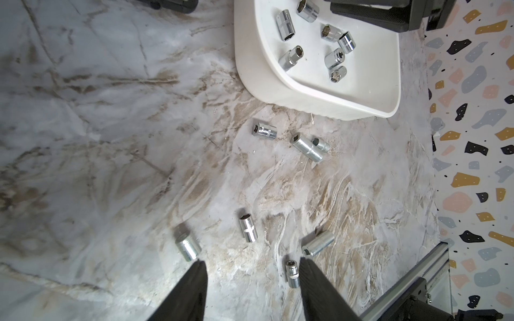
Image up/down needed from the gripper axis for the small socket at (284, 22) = up
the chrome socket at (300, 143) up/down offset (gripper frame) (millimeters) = up: 12
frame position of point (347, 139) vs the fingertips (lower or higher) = higher
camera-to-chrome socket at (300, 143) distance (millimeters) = 223
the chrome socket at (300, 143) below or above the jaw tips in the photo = above
